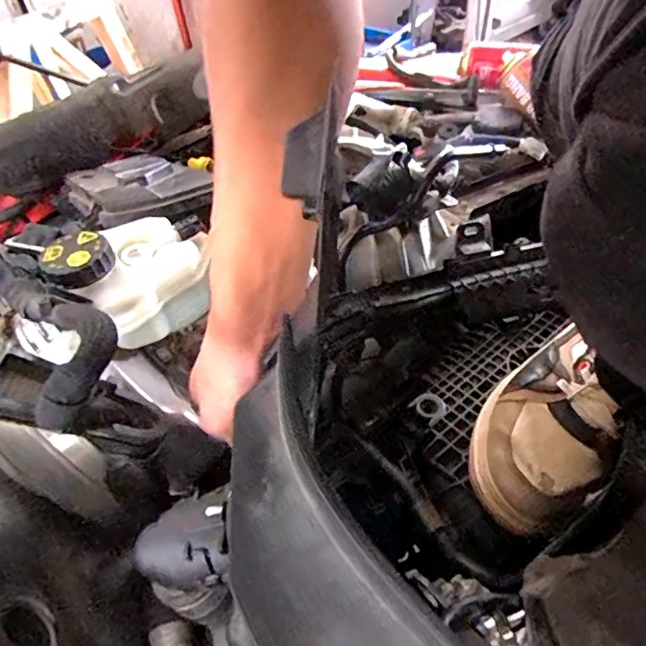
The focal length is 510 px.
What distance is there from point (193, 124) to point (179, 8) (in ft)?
5.57

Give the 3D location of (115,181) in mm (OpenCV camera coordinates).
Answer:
(-211, -144, 514)

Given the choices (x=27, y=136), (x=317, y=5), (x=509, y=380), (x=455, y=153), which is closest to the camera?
(x=317, y=5)

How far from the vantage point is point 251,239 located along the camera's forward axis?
296 mm

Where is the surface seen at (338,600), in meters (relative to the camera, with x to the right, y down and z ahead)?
(0.003, 0.064, 0.116)

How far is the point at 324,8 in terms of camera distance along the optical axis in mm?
286

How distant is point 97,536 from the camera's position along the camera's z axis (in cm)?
40.3

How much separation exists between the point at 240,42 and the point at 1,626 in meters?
0.38

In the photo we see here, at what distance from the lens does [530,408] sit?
0.39 m

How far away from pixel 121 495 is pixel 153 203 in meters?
0.26

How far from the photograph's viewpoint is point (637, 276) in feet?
1.09

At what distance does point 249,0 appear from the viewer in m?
0.28

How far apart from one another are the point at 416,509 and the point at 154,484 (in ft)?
0.73

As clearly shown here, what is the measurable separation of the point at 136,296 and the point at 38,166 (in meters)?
0.30

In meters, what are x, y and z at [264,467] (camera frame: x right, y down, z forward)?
(-0.015, 0.037, 0.129)

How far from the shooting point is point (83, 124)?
55.9 cm

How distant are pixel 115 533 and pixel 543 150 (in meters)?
0.63

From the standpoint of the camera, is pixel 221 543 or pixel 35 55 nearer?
pixel 221 543

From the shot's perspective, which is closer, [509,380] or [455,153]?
[509,380]

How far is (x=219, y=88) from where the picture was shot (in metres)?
0.29

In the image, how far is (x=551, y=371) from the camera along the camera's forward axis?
409 millimetres

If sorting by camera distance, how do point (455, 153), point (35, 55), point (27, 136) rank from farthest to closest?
point (35, 55) → point (27, 136) → point (455, 153)
